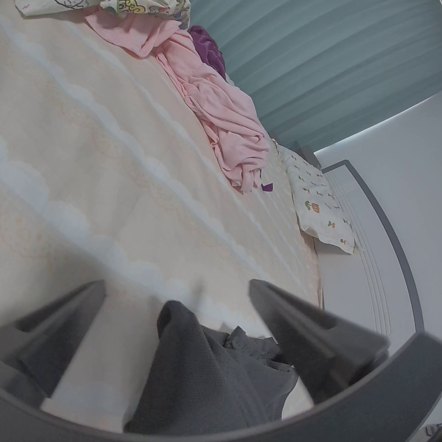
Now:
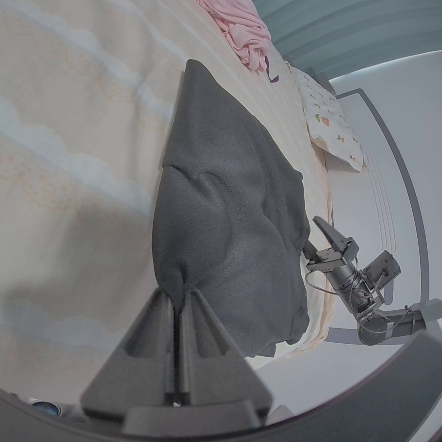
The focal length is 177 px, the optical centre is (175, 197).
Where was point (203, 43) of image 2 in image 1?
[178, 192]
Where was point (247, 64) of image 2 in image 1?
[238, 187]
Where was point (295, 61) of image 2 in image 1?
[281, 136]
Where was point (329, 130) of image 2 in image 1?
[319, 217]
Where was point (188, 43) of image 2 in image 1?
[149, 214]
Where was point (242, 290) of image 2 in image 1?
out of view
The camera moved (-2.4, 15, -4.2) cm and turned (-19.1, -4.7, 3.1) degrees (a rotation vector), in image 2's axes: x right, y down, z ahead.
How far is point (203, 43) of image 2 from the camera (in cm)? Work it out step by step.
In image 1: (178, 192)
Lens distortion: too large to triangulate
Depth by eye ~ 18.7 cm
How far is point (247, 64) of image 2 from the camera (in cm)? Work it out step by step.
In image 1: (238, 187)
Lens distortion: too large to triangulate
Depth by eye ~ 27.7 cm
